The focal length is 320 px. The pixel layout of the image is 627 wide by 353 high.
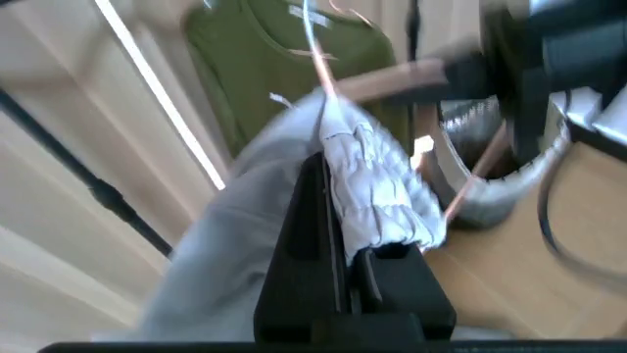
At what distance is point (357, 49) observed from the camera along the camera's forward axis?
1.638 ft

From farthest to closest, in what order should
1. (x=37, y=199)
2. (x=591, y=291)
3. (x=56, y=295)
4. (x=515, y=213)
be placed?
(x=515, y=213)
(x=591, y=291)
(x=56, y=295)
(x=37, y=199)

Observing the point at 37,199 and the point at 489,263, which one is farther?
the point at 489,263

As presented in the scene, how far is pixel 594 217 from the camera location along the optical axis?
1.16m

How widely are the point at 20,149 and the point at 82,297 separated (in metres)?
0.47

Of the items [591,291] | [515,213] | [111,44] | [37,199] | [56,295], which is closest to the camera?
[111,44]

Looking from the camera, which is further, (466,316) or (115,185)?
(466,316)

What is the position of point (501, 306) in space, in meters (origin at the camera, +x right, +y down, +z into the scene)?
(0.649, 0.442, 1.051)

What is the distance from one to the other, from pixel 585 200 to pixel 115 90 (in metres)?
1.58

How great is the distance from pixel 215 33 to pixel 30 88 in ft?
1.09

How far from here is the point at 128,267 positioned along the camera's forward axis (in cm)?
91.7

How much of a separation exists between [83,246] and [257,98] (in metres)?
0.57

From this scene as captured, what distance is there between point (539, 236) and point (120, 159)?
4.548 feet

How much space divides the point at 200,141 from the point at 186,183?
0.453 feet

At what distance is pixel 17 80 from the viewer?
53.5 centimetres

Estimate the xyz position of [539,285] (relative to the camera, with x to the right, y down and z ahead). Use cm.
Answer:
(79.3, 38.0, 106.9)

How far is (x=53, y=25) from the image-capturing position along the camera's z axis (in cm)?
53.0

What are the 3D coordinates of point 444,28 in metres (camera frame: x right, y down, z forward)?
(0.482, -0.514, 1.115)

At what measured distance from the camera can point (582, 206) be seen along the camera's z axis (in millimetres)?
1193

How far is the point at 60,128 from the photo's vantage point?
0.61 metres

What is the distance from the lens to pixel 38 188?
67.0cm

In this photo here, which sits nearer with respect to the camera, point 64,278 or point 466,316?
point 64,278

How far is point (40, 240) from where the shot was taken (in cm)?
69.8
